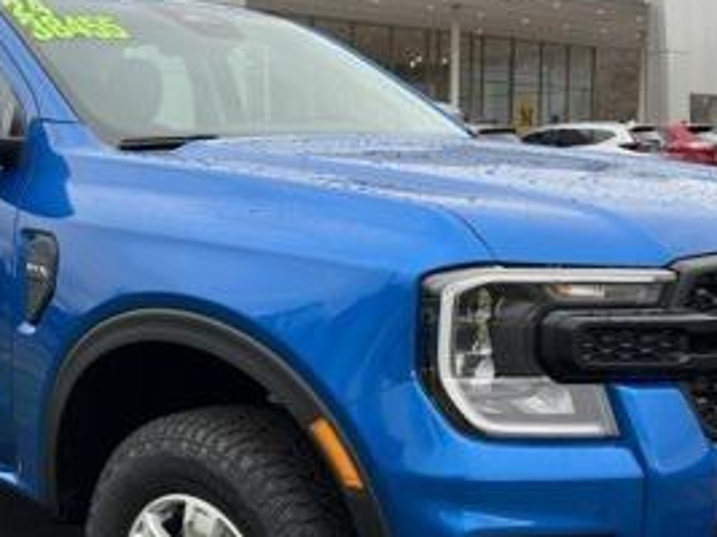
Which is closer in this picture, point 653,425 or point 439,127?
point 653,425

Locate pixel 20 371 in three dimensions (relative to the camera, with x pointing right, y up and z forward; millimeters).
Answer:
(-860, -261, 3164)

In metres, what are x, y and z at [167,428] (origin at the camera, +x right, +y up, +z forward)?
(-0.43, -0.36, 2.80)

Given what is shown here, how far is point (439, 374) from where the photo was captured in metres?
2.38

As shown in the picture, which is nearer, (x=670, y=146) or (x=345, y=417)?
(x=345, y=417)

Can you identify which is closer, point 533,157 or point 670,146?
point 533,157

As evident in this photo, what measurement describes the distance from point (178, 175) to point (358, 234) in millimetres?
595

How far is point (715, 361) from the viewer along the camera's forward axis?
2.52 m

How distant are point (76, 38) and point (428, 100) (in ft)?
4.77

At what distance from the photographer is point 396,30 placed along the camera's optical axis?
41.4 metres

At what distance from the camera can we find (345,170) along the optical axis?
2.92 m

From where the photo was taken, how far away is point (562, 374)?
7.89 feet

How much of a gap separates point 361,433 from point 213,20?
217cm

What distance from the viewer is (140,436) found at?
112 inches

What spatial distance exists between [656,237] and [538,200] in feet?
0.81

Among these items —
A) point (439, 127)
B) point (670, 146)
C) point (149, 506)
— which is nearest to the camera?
point (149, 506)

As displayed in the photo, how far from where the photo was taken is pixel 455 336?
2.39m

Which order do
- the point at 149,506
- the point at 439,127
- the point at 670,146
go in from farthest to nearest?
the point at 670,146 > the point at 439,127 > the point at 149,506

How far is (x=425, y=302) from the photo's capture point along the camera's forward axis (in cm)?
238

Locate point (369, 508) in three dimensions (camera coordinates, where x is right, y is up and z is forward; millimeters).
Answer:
(20, -458, 2416)

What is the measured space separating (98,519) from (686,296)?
1395mm

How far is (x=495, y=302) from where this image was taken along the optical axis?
2412mm

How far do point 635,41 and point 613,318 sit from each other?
45129 mm
